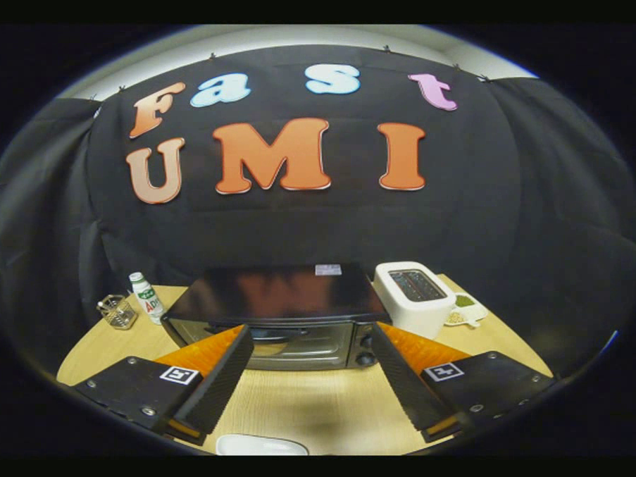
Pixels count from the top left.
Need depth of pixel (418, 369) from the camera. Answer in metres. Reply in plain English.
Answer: From where the picture was taken, pixel (418, 369) is about 0.080 m away.
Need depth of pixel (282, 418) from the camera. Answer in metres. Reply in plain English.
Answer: From where the picture was taken, pixel (282, 418) is about 0.259 m away.
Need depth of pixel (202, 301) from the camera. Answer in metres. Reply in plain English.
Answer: From where the picture was taken, pixel (202, 301) is about 0.374 m away.
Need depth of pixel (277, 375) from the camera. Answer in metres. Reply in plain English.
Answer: From where the picture was taken, pixel (277, 375) is about 0.370 m away.
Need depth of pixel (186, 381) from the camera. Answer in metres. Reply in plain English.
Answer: From where the picture was taken, pixel (186, 381) is about 0.062 m away.
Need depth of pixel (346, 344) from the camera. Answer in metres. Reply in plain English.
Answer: From where the picture was taken, pixel (346, 344) is about 0.339 m away.
